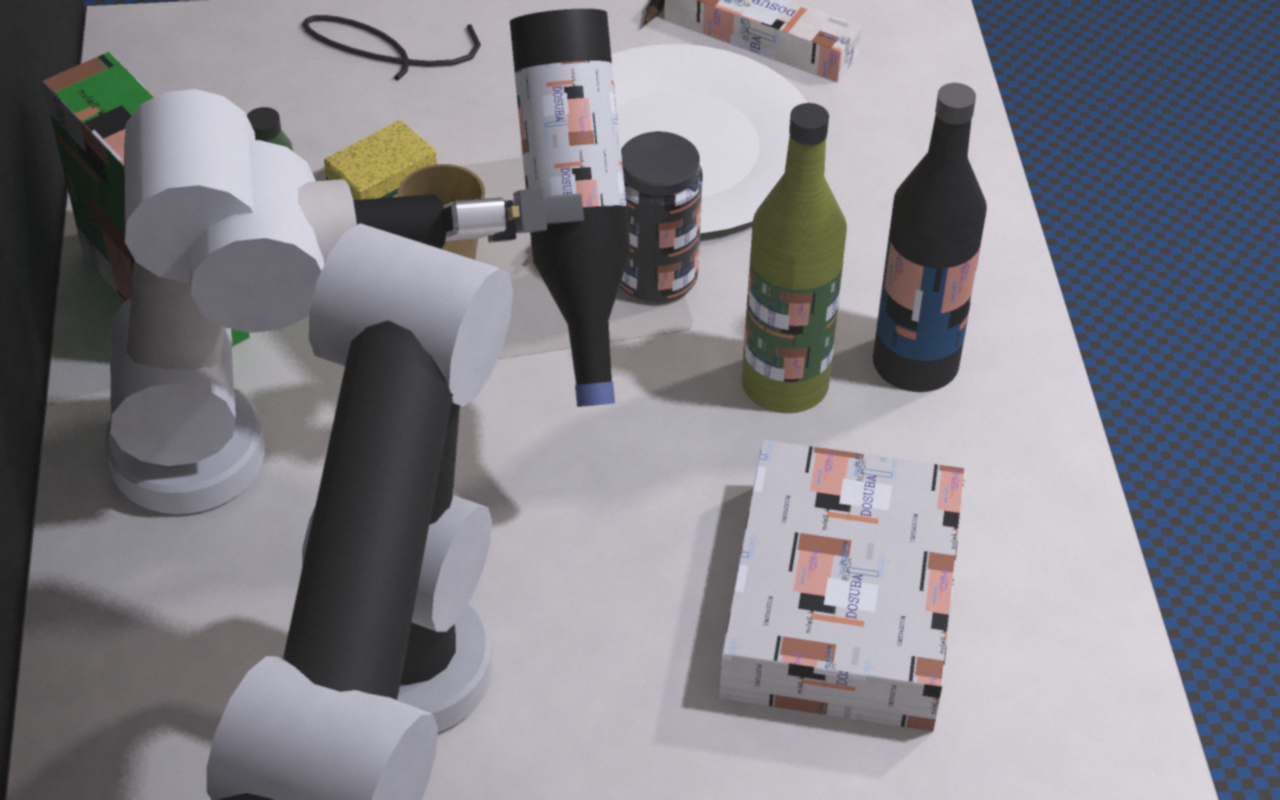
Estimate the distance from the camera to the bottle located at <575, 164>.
It's about 1.73 m away.
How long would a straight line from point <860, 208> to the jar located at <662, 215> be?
Around 0.25 m, point to point.
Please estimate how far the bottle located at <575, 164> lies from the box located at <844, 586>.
I get 0.38 m.
